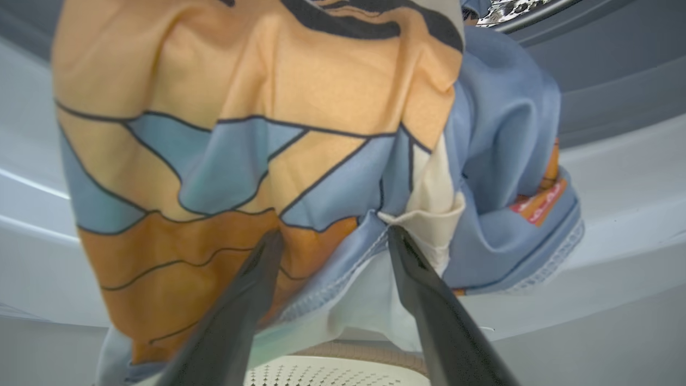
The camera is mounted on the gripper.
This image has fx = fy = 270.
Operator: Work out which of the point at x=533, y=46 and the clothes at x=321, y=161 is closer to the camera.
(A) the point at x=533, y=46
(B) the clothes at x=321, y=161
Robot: (B) the clothes at x=321, y=161
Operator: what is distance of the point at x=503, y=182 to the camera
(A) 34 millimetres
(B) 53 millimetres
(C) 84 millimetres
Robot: (C) 84 millimetres
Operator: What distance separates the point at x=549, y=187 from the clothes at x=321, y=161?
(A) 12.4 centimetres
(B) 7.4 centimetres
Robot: (B) 7.4 centimetres
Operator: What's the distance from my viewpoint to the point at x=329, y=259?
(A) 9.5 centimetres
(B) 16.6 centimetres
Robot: (A) 9.5 centimetres
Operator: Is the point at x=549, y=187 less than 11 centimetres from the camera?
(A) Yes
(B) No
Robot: (A) Yes
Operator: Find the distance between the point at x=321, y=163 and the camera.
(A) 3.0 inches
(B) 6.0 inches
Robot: (A) 3.0 inches
